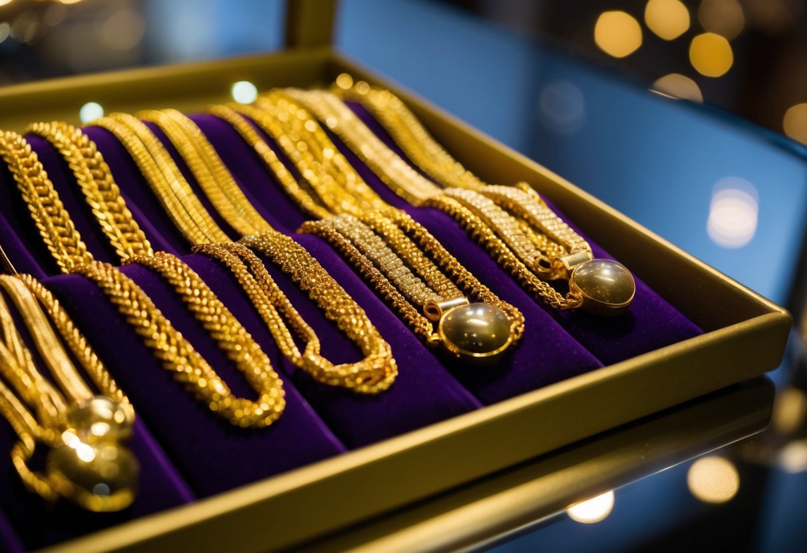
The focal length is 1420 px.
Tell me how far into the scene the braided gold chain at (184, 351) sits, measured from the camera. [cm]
Roughly 33.6 centimeters
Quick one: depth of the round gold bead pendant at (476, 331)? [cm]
Roughly 34.1 centimeters
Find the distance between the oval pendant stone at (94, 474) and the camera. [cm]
Roughly 29.3 centimeters
